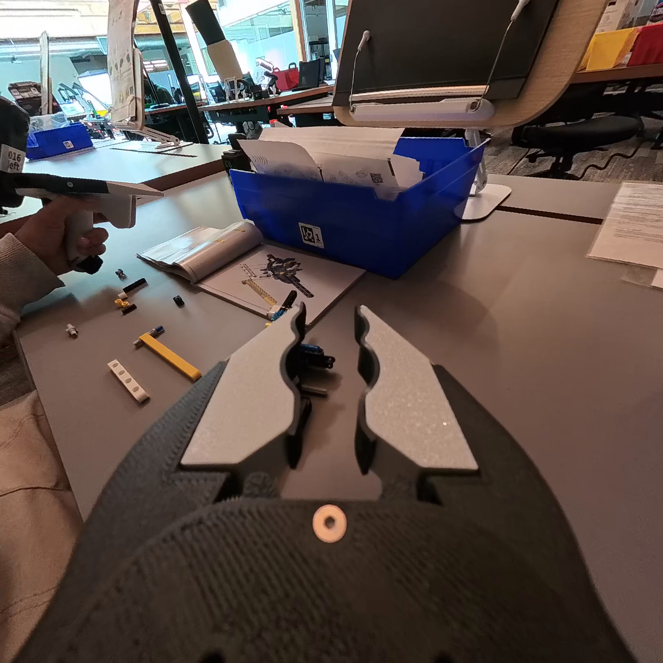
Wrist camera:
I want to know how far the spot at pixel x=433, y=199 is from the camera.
11.9in.

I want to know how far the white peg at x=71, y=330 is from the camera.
12.5in.

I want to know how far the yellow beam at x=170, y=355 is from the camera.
10.5in.

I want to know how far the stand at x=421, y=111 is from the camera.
13.9in.

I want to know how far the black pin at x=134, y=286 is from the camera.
15.1in.

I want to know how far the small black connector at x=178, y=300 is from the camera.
13.3in.

